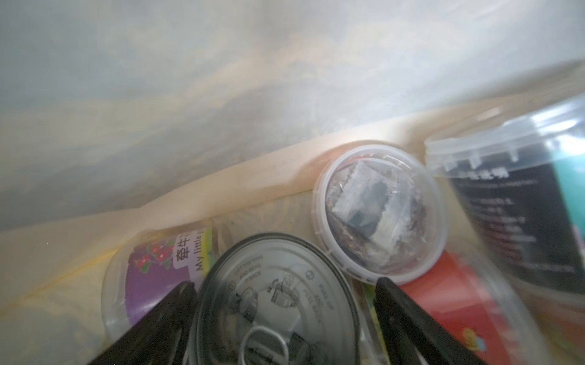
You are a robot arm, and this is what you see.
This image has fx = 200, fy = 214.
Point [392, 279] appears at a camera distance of 11.4 cm.
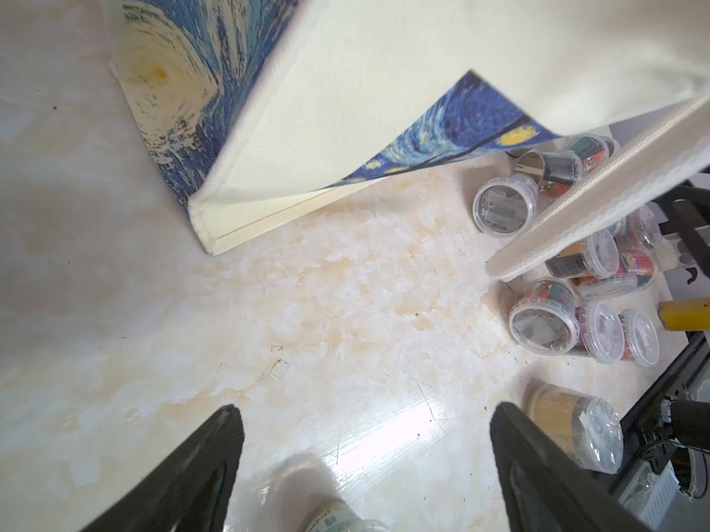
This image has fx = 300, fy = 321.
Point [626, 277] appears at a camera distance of 38.8 cm.
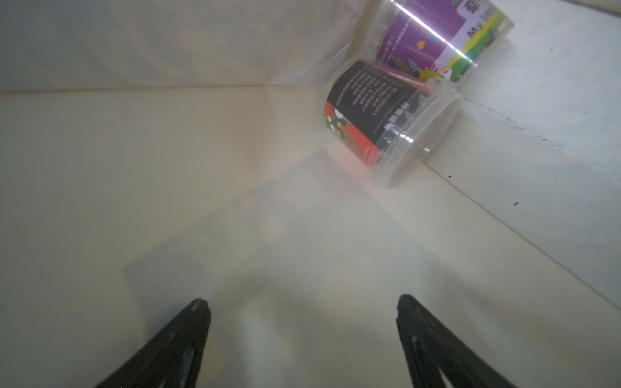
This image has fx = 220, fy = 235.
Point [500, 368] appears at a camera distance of 14.6 cm.
